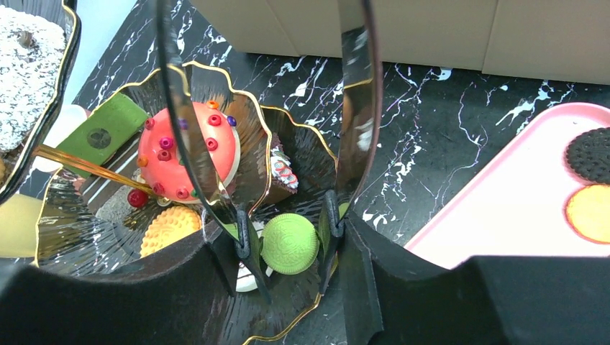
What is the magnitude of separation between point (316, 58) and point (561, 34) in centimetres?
23.8

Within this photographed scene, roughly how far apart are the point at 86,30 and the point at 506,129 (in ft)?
2.263

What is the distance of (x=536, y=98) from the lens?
27.6cm

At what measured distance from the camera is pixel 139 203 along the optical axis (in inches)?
8.85

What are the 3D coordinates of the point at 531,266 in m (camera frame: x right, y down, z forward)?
(0.026, 0.010, 0.035)

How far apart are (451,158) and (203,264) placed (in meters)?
0.259

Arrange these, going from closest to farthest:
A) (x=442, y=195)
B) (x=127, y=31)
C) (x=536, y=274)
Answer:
1. (x=536, y=274)
2. (x=442, y=195)
3. (x=127, y=31)

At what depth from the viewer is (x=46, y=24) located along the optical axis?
0.105 metres

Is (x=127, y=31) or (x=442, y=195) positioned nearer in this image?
(x=442, y=195)

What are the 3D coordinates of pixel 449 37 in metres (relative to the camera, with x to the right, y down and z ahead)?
(0.121, -0.117, 0.261)

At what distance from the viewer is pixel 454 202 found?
26.6cm

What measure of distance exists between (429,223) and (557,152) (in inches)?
4.65

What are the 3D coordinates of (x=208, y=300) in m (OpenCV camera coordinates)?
(-0.029, 0.038, 0.094)

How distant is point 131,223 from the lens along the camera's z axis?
9.02 inches

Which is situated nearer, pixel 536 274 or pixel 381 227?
pixel 536 274

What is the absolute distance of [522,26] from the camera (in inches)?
8.82

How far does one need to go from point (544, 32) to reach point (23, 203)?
0.564 metres

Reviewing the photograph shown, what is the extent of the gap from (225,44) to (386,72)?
244 millimetres

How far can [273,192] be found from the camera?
30.2 centimetres

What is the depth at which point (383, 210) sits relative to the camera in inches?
11.59

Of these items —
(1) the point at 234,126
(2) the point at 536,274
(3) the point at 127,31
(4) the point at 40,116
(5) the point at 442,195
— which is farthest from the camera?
(3) the point at 127,31

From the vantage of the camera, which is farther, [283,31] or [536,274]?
[283,31]

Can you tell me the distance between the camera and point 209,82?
0.712ft
